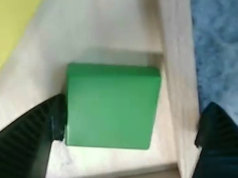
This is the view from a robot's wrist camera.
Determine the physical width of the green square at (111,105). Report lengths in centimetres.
about 3.5 cm
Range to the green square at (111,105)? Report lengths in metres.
about 0.111 m
